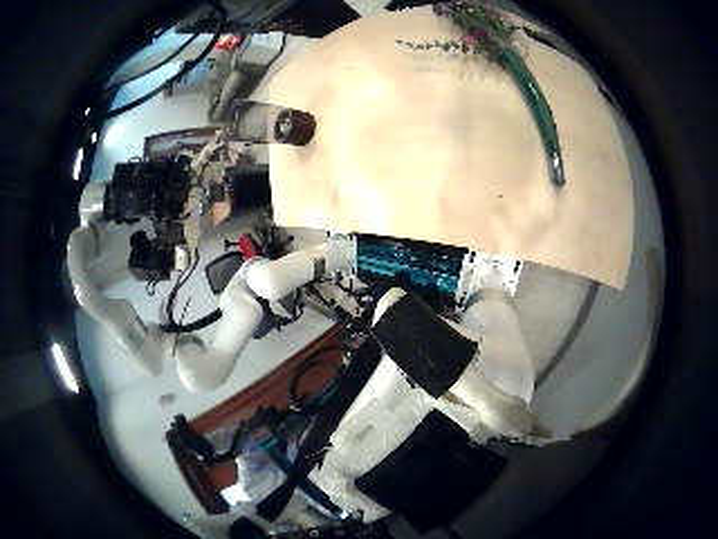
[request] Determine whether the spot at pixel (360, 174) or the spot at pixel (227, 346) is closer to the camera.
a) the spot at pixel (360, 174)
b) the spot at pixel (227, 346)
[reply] b) the spot at pixel (227, 346)
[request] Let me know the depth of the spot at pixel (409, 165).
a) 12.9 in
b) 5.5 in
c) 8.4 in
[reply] a) 12.9 in
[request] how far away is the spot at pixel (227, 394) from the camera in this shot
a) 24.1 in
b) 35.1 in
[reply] b) 35.1 in
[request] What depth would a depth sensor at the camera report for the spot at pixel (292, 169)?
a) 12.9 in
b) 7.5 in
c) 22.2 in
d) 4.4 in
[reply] c) 22.2 in
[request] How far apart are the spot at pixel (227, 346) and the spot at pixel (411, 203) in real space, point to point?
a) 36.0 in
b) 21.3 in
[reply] b) 21.3 in
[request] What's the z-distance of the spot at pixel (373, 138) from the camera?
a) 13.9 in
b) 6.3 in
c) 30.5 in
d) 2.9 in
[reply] a) 13.9 in
